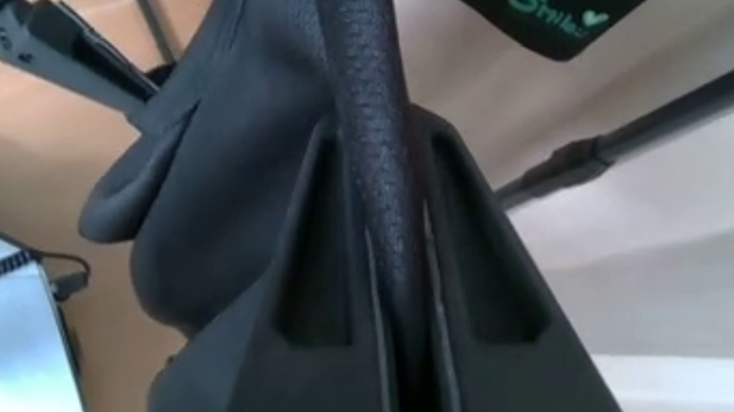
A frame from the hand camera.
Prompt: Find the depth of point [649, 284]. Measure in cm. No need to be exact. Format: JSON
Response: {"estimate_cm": 89}

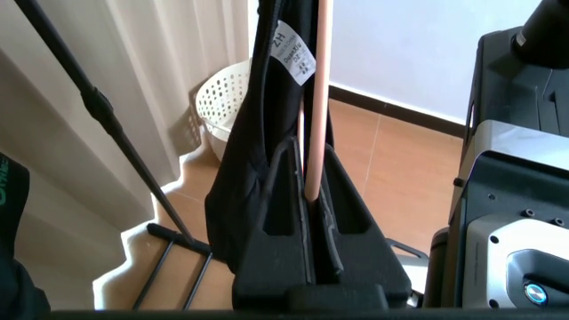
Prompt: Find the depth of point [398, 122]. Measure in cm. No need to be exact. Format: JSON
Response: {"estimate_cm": 157}

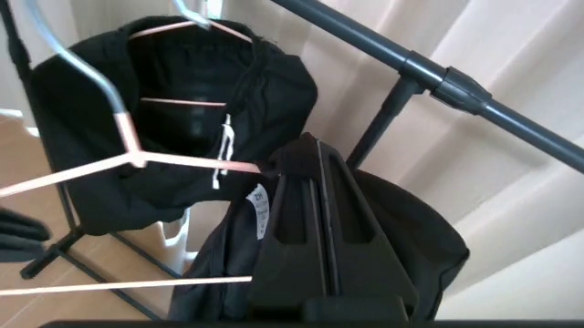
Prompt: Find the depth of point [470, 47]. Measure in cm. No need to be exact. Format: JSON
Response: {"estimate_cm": 43}

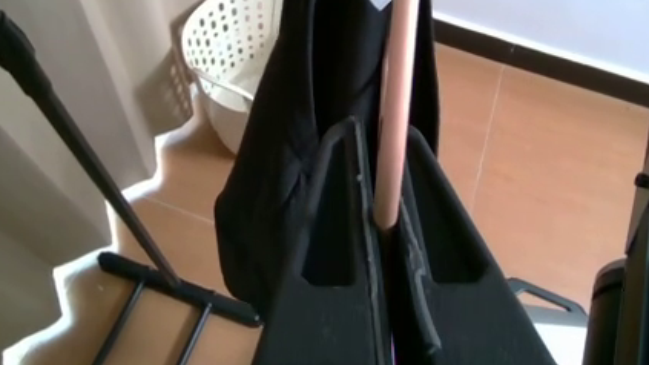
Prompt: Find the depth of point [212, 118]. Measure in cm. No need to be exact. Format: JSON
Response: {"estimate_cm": 127}

